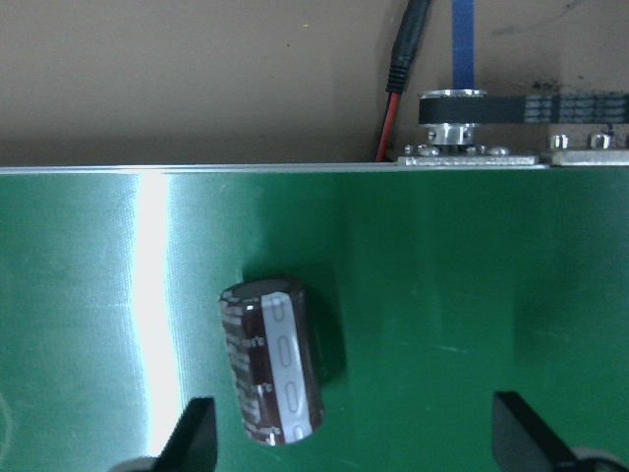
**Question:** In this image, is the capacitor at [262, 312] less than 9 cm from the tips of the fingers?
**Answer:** yes

